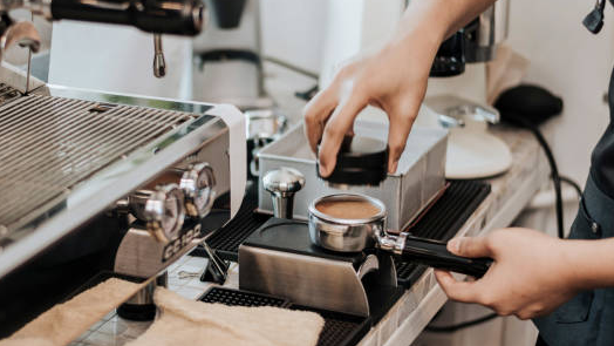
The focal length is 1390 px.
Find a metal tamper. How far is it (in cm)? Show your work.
Pixel: (282, 189)
Edge pixels: (282, 218), (284, 167)
Size in the image = √((284 - 282)² + (218 - 167)²) = 51 px
Actual size ≈ 5.5 cm
Distance from the camera = focal length · actual size / size in the image = 1390 · 5.5 / 51 = 149.9 cm
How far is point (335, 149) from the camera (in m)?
1.352
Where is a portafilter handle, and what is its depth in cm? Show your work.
Pixel: (131, 11)
Edge pixels: (49, 4), (202, 15)
Size in the image = √((202 - 49)² + (15 - 4)²) = 153 px
Actual size ≈ 12.5 cm
Distance from the camera = focal length · actual size / size in the image = 1390 · 12.5 / 153 = 113.6 cm
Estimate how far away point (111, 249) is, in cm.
122.2
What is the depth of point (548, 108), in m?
1.989
